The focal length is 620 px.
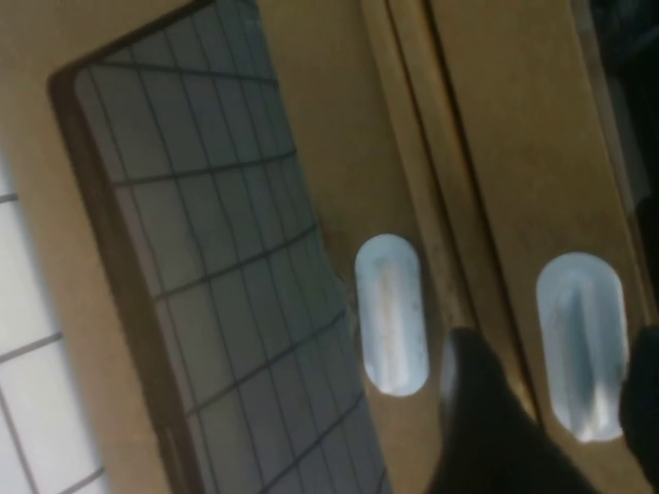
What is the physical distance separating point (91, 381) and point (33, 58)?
10.8cm

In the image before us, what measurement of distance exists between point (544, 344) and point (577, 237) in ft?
0.080

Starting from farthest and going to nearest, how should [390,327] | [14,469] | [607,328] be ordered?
[14,469] → [390,327] → [607,328]

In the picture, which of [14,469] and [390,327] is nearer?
[390,327]

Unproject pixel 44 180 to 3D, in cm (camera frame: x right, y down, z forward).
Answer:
(-9.3, -2.5, 21.2)

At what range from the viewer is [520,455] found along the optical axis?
0.067 metres

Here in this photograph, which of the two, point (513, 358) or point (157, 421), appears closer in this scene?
point (513, 358)

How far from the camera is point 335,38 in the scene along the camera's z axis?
0.487 ft

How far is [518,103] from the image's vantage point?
0.132 meters

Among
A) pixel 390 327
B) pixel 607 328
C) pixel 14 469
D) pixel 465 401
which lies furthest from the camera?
pixel 14 469

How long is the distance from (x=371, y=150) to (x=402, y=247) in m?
0.025

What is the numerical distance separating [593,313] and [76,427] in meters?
0.176

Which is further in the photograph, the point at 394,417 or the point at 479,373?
the point at 394,417

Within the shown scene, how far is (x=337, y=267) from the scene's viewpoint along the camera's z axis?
160 mm

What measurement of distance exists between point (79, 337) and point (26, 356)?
0.018m

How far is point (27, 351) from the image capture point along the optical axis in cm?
21.2

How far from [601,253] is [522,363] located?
0.031 metres

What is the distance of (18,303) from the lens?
21.4cm

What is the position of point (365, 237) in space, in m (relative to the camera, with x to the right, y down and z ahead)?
(0.011, -0.004, 0.155)

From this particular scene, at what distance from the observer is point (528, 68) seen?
0.130 metres

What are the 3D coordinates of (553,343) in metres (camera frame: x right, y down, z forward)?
(0.049, 0.019, 0.133)

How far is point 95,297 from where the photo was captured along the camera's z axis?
0.212 metres

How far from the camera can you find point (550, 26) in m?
0.126
